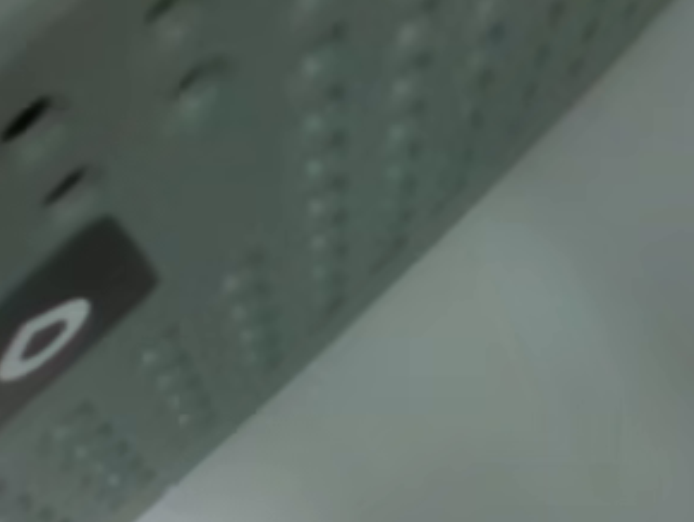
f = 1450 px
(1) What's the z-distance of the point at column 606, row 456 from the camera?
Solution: 203 millimeters
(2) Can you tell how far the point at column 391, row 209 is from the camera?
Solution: 157 millimeters
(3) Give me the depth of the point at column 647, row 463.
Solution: 202 millimeters
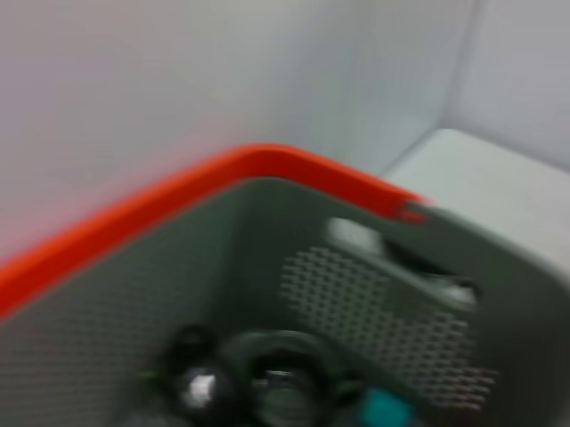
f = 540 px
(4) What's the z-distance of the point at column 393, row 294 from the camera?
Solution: 403 millimeters
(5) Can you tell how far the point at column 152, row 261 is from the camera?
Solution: 359 millimeters
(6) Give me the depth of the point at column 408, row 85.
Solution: 658 millimeters
